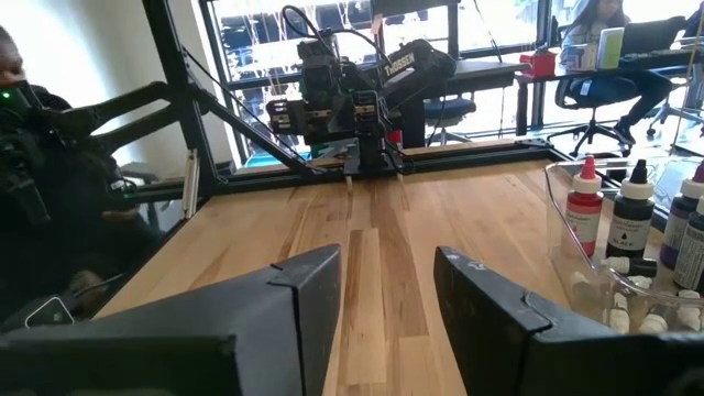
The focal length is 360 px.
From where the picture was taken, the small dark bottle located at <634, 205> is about 14.3 inches away.
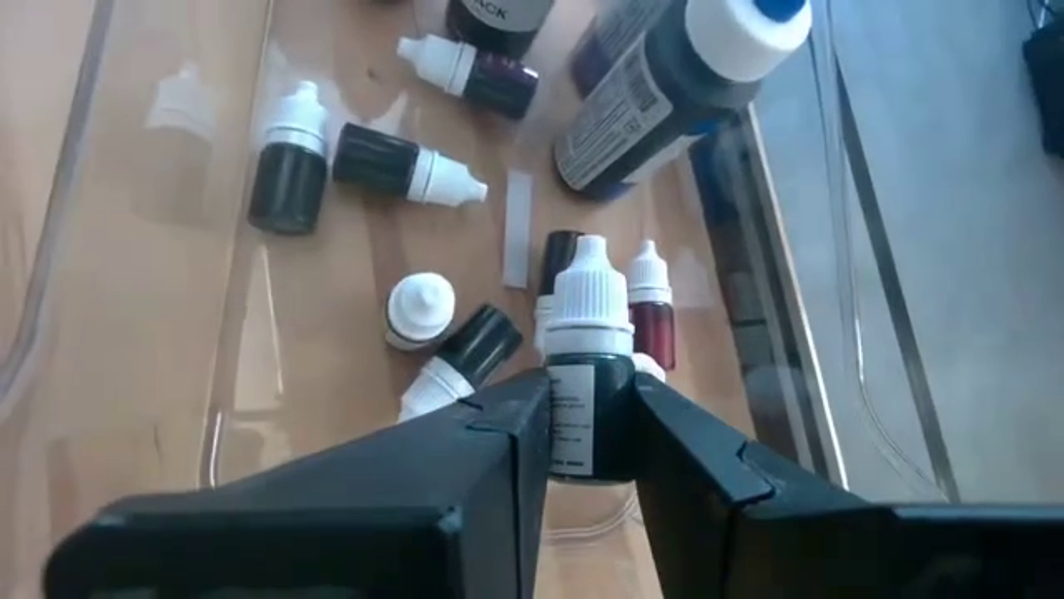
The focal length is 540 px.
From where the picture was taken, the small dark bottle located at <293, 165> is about 6.4 inches away.
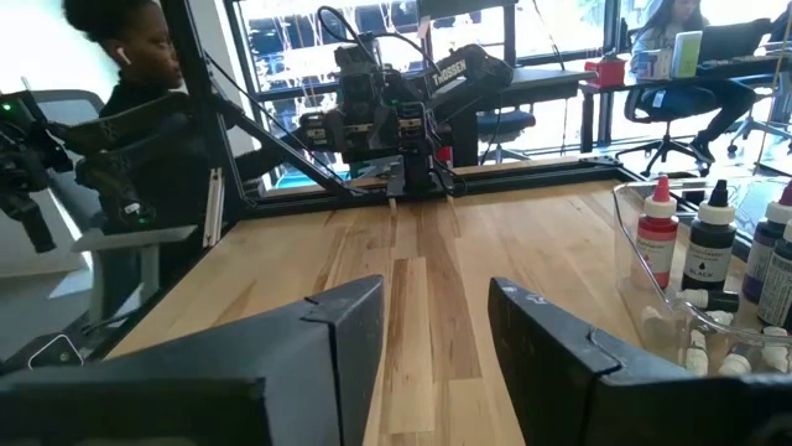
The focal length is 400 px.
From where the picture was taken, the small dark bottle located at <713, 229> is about 14.3 inches away.
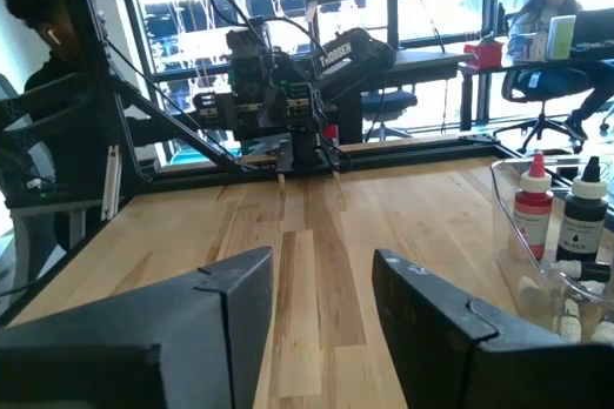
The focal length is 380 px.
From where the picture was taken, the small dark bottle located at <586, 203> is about 14.3 inches away.
